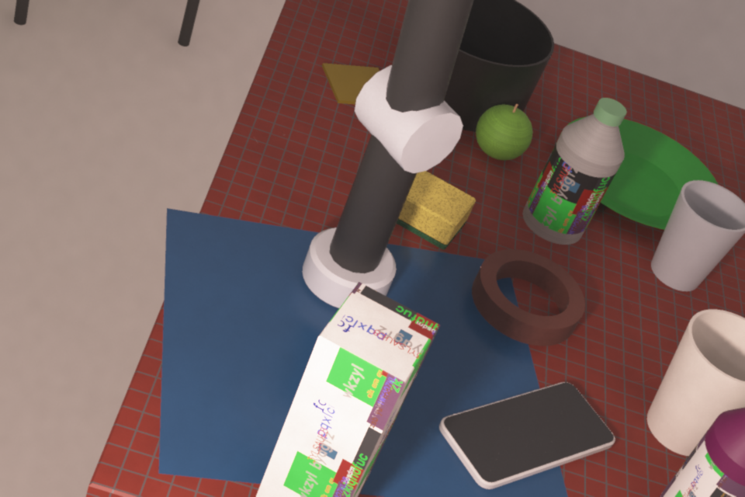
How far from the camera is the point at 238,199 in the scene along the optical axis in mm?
1226

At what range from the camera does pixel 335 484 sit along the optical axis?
2.969ft

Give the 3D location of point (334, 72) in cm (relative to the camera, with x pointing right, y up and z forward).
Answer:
(-4.4, 20.1, 143.7)

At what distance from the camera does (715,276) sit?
137.3 centimetres

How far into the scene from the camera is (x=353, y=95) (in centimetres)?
141.4

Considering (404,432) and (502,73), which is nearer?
(404,432)

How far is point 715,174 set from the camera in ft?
5.03

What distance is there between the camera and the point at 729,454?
991 millimetres

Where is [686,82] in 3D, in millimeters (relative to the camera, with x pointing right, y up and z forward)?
(850, 449, 3402)

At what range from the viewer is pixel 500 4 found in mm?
1510

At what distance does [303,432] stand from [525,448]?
26.7 centimetres

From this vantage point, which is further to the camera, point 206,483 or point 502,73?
point 502,73

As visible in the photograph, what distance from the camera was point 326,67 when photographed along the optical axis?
1.44 metres

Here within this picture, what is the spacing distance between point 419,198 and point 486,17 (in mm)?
365

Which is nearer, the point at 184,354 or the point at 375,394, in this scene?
the point at 375,394

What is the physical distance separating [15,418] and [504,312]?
1.15 meters

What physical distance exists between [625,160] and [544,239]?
218 millimetres
